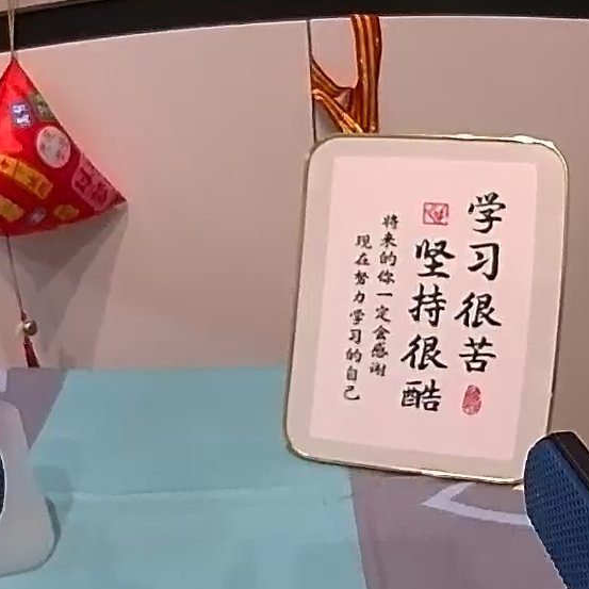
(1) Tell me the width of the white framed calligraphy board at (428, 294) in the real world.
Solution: Approximately 19.0 centimetres
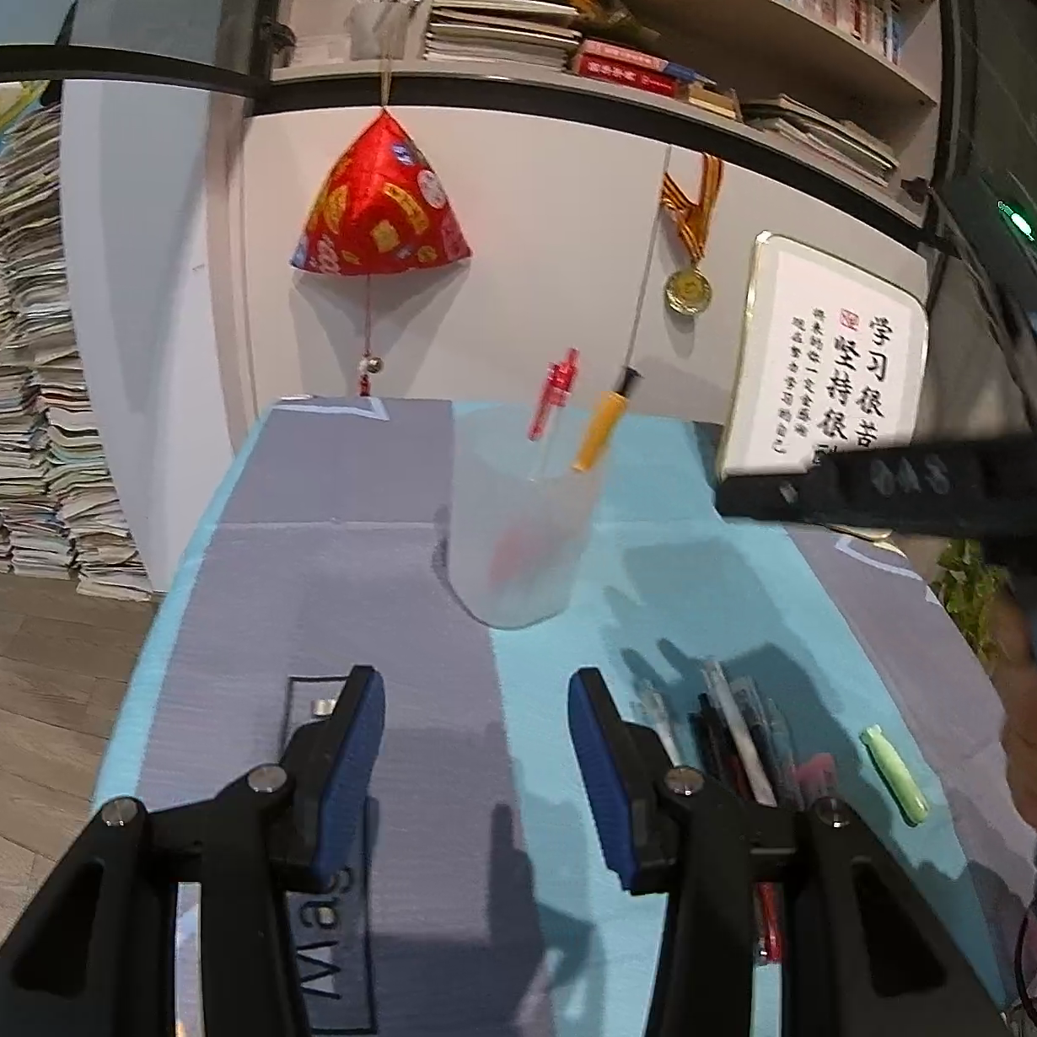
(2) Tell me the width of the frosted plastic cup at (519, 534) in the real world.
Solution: Approximately 6.6 centimetres
